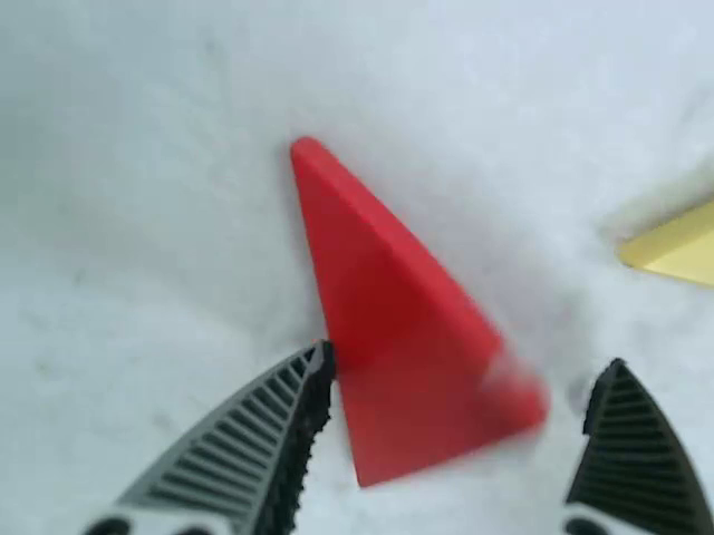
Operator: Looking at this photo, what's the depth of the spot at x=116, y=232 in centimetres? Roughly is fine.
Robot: 11 cm.
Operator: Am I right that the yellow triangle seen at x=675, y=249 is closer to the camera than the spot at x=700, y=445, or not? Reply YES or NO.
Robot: YES
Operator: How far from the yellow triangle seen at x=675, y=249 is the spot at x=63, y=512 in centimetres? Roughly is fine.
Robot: Roughly 18 cm.
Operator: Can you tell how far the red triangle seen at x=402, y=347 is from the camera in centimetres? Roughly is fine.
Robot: 11 cm from the camera.
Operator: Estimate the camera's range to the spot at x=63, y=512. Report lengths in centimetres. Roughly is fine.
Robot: Approximately 16 cm.
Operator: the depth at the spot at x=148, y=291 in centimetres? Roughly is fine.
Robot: The camera is 11 cm from the spot at x=148, y=291.
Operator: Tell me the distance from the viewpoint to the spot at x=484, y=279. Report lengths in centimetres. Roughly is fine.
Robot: Looks like 11 cm.
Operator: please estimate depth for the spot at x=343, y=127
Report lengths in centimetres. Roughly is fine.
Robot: I'd estimate 9 cm.
